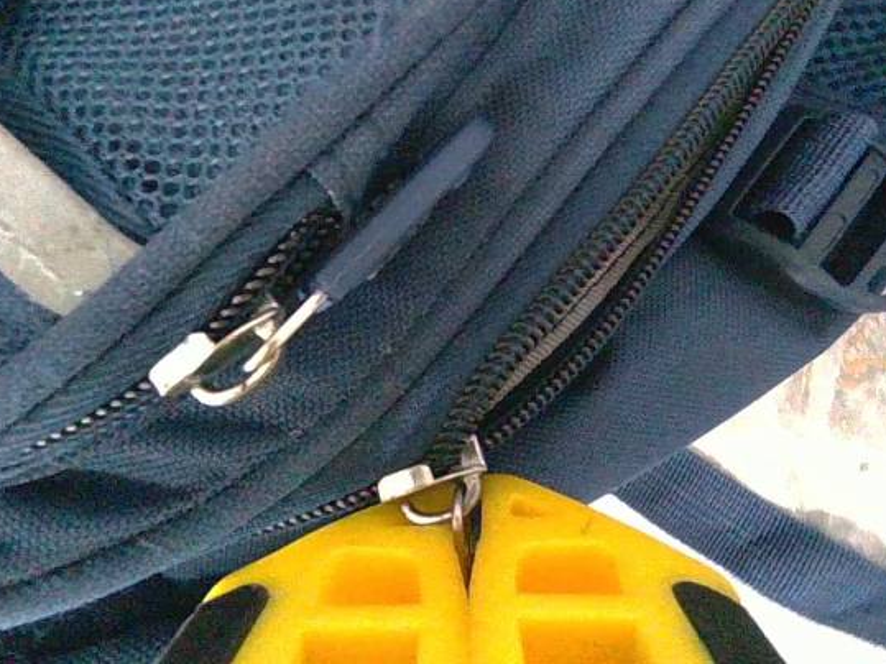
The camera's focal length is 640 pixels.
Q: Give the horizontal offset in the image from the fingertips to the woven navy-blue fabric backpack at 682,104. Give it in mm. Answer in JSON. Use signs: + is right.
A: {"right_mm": 30}
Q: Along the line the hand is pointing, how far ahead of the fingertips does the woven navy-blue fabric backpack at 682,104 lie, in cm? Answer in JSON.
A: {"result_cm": 2.3}
